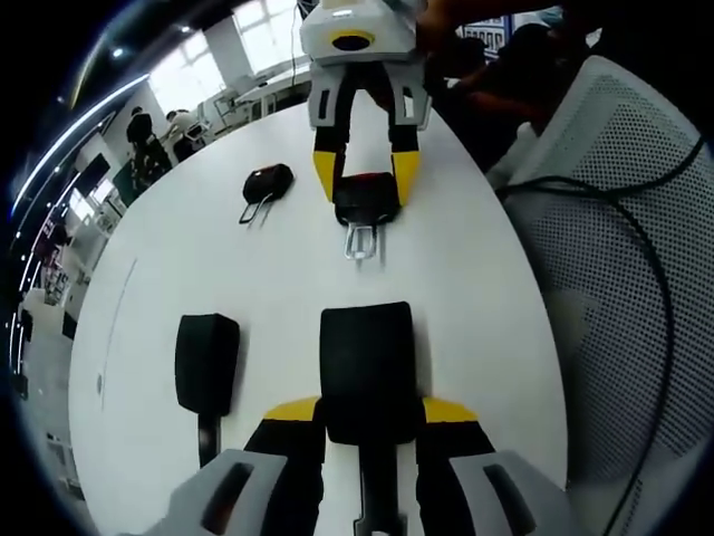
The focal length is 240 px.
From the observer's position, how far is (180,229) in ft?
0.867

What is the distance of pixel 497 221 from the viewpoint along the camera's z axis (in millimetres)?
173

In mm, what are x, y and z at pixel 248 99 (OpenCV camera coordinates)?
(-946, -1460, 1259)

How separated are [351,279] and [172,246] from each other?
28.3 centimetres

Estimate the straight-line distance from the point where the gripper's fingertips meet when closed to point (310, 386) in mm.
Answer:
45

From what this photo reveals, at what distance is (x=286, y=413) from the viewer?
0.278 feet

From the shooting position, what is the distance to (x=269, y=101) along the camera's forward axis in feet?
4.597

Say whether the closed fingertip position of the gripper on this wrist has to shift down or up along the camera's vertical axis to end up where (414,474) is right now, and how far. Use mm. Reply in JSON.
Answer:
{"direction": "down", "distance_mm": 49}

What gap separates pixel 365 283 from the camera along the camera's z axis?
166 mm

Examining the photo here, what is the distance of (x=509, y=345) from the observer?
4.99 inches

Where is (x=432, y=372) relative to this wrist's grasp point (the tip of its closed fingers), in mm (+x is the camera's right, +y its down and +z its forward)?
(35, -7, 14)

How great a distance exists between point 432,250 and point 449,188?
0.078 metres

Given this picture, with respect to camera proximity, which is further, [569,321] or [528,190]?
[528,190]

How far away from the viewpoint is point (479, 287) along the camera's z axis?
149mm

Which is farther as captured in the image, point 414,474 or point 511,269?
point 511,269

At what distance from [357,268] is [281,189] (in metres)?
0.141

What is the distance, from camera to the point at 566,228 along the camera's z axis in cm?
13.0

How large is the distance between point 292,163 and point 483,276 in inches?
10.44

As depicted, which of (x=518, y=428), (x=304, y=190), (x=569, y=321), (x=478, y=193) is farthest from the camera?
(x=304, y=190)

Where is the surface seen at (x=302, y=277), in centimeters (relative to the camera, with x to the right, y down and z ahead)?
(-5.0, -0.5, 17.8)

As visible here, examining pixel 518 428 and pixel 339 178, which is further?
pixel 339 178

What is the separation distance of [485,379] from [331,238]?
15.5cm

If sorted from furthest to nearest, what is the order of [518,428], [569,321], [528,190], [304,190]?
[304,190], [528,190], [569,321], [518,428]

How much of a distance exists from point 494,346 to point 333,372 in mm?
99

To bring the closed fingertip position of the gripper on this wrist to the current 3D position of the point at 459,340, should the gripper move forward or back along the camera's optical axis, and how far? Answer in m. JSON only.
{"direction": "forward", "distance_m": 0.020}

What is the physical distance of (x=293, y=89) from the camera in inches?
65.48

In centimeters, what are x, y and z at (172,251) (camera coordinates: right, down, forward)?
(-26.9, -4.5, 24.1)
